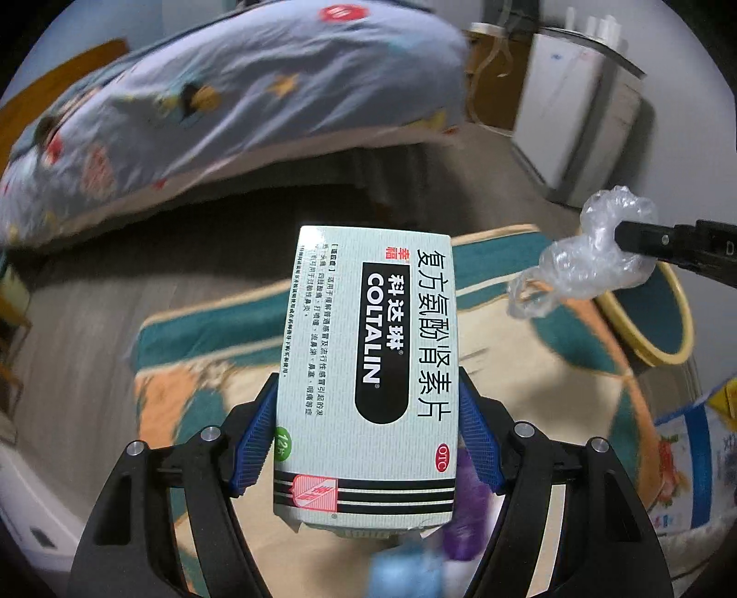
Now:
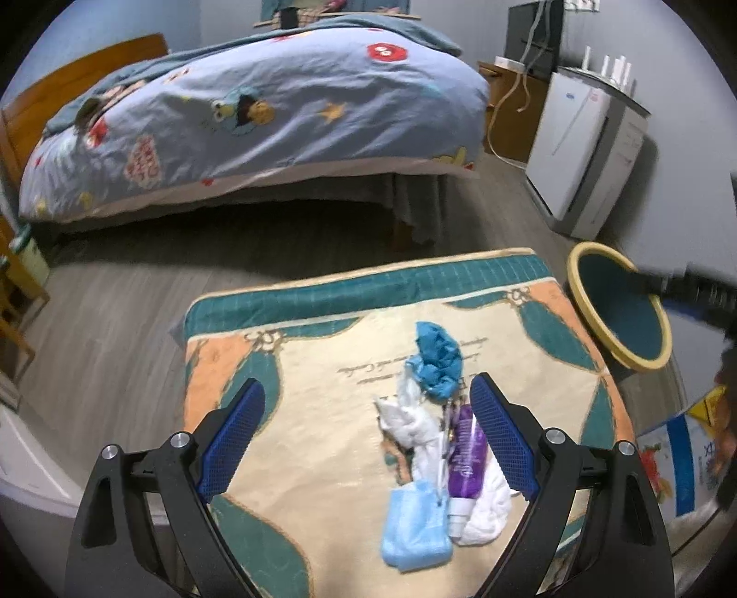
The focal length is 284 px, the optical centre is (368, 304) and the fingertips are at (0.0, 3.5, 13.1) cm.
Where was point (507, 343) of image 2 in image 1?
[514, 352]
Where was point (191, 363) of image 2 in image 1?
[139, 404]
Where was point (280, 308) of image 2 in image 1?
[225, 332]
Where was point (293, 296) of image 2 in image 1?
[240, 314]
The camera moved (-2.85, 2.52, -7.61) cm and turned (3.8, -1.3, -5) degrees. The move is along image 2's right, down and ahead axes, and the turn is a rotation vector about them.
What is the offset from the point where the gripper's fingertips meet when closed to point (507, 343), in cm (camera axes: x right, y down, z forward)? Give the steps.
Match in image 1: (514, 352)
Lens distortion: large, but it has little effect on this depth
Without the rotation = (514, 352) rotated by (-3.8, 1.3, 5) degrees = (519, 386)
Parallax in y = 386 - 343 = 43 px
Pixels from centre = 386 - 304 = 82 px
Depth = (focal length * move down - pixels from centre * move ahead) / parallax = (284 * 2.52 - 82 * (-7.61)) / 43 = (715.68 - (-624.02)) / 43 = 1339.7 / 43 = 31.2 cm
Right of the camera: about 16.7 cm
Down from the camera: about 4.8 cm
From the fingertips = (right, down, depth) - fingertips = (16.7, 4.8, 31.2) - (0.0, 3.5, 13.1) = (16.7, 1.3, 18.1) cm
Would closing now pinch that exact spot? no
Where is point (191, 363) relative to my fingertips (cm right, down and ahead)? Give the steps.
Match in image 1: (139, 404)
Lens distortion: too large to triangulate
Depth: about 27.4 cm
Right of the camera: about -20.3 cm
Down from the camera: about 6.8 cm
From the fingertips = (right, down, depth) - fingertips = (-20.3, 6.8, 27.4) - (0.0, 3.5, 13.1) = (-20.3, 3.3, 14.3) cm
Would closing now pinch that exact spot? no
